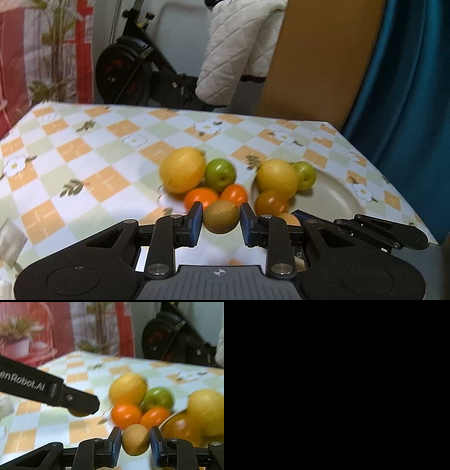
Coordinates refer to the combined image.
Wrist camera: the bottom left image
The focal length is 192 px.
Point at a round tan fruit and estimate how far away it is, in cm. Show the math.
Position in the image: (135, 440)
Opposite edges: (134, 424), (136, 456)
Size in pixels = √((136 − 134)² + (456 − 424)²) = 32 px
Actual size ≈ 2.3 cm
Depth = focal length × actual size / size in pixels = 192 × 2.3 / 32 = 13.8 cm
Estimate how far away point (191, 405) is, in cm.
23.0
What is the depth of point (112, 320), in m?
1.11
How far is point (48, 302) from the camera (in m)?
0.86
